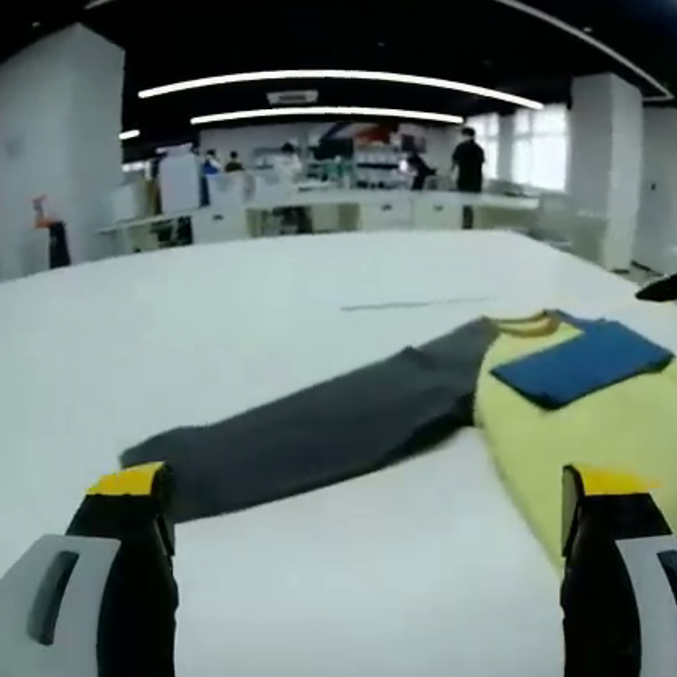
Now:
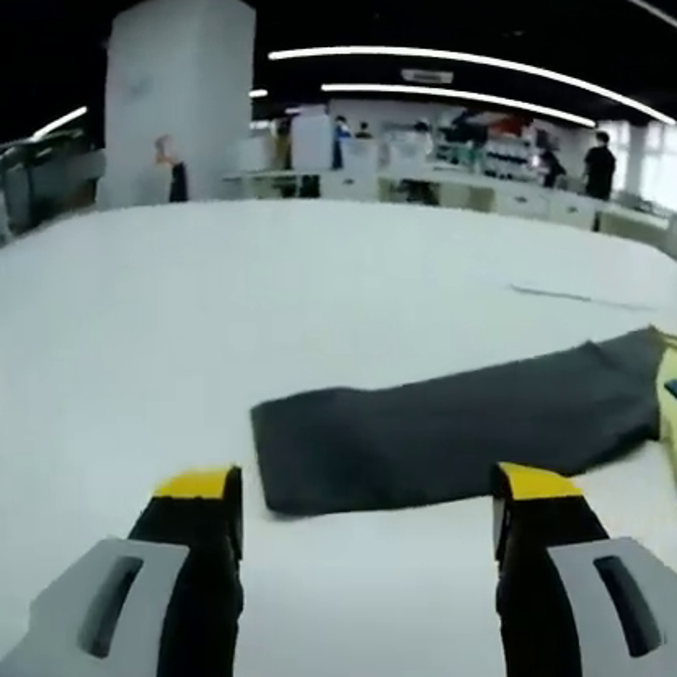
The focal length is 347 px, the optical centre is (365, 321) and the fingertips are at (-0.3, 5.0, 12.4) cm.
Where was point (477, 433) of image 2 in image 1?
[291, 446]
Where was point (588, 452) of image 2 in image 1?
[391, 448]
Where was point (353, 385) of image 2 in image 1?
[194, 423]
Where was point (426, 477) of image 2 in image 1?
[247, 488]
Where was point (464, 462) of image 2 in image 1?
[276, 473]
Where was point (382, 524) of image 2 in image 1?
[215, 528]
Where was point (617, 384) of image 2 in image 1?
[432, 381]
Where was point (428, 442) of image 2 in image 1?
[250, 460]
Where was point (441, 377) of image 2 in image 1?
[282, 398]
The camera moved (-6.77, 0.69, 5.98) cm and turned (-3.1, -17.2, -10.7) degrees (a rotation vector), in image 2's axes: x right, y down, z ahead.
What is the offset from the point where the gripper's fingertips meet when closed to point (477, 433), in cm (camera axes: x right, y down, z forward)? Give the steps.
Match in image 1: (291, 446)
Lens distortion: too large to triangulate
Estimated depth ≈ 20.3 cm
Right of the camera ≈ 7.1 cm
Down from the camera ≈ 7.0 cm
From the fingertips = (right, down, depth) - fingertips = (7.1, 7.0, 20.3) - (-0.3, 5.0, 12.4) = (7.4, 2.0, 7.9) cm
Between the fingers? no
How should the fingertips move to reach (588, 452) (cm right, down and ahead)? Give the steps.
Match in image 1: (391, 448)
Lens distortion: too large to triangulate
Estimated depth ≈ 18.1 cm
Right of the camera ≈ 14.6 cm
Down from the camera ≈ 8.6 cm
From the fingertips = (right, down, depth) - fingertips = (14.6, 8.6, 18.1) - (-0.3, 5.0, 12.4) = (14.9, 3.6, 5.7) cm
Between the fingers? no
